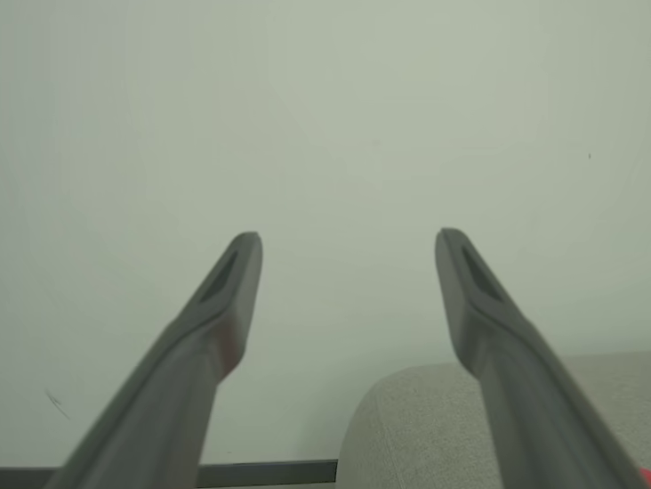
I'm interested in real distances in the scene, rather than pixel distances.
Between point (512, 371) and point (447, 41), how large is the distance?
666 mm

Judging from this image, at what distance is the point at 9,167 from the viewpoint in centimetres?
65.8

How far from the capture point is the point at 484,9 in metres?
0.634

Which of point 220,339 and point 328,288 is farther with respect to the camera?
point 328,288

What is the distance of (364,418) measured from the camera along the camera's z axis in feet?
1.701

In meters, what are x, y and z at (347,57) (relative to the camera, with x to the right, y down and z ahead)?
(0.031, -0.268, 0.643)

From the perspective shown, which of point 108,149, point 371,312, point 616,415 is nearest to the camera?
point 616,415

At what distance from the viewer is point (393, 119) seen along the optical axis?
0.669 metres

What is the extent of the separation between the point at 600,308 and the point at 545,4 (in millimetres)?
505

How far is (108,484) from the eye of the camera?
0.056m

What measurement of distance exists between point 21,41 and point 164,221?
307 mm

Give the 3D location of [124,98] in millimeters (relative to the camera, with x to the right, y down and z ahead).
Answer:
(-290, -210, 641)

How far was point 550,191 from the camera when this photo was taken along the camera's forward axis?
708 millimetres

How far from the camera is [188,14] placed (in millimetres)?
614

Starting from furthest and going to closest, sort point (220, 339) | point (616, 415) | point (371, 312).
1. point (371, 312)
2. point (616, 415)
3. point (220, 339)

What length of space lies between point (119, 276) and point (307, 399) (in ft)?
1.259

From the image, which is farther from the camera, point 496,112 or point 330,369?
point 330,369

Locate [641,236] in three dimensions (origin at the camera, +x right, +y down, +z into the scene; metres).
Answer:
(0.534, -0.014, 0.736)

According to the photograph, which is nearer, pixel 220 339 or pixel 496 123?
pixel 220 339

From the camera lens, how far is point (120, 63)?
0.628 meters

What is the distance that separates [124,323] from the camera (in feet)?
2.383

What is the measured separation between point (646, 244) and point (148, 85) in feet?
2.745

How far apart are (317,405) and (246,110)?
518 mm
